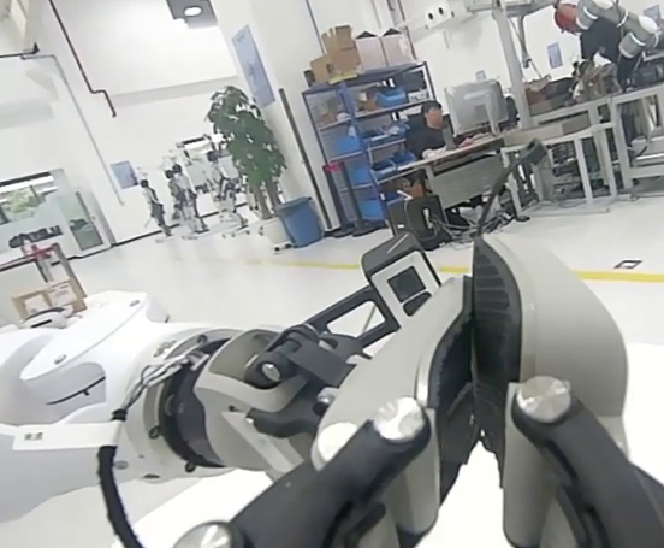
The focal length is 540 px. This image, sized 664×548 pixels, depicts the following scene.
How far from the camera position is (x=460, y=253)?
147.61 inches

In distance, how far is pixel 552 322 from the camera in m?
0.088

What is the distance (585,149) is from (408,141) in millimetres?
1429

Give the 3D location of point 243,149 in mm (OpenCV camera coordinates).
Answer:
(-688, -1099, 5081)

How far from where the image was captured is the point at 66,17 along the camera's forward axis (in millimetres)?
7178

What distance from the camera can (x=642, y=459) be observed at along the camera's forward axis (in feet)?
1.494

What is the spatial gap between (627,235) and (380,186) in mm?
1975

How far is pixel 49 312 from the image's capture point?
2.605 meters

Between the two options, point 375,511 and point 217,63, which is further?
point 217,63

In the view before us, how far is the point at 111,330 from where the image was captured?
1.080ft

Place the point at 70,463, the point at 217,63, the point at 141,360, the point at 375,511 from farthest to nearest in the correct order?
1. the point at 217,63
2. the point at 141,360
3. the point at 70,463
4. the point at 375,511

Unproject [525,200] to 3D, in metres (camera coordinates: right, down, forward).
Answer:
(1.554, -0.585, 4.022)

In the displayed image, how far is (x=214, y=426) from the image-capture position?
24.5cm

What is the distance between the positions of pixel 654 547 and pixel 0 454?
1.019ft

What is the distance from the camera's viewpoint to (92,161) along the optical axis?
745.9cm

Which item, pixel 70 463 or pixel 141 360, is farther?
pixel 141 360

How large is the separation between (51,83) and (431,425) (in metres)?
8.368

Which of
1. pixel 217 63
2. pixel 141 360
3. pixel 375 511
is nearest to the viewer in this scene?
pixel 375 511

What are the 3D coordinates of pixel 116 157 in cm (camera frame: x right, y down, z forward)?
(-242.3, -141.4, 733.9)

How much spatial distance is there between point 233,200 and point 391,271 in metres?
6.408

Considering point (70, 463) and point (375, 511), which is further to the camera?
point (70, 463)

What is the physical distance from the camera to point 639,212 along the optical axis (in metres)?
3.196

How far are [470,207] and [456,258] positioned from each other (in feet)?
1.910
